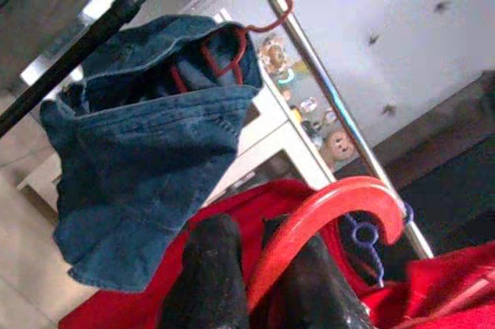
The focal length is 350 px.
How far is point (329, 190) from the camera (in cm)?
6.8
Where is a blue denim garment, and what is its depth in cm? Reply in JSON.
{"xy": [145, 151], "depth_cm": 45.1}
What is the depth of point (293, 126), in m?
1.084
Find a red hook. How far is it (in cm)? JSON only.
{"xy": [367, 194], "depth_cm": 7.1}
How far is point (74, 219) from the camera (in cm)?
52.9
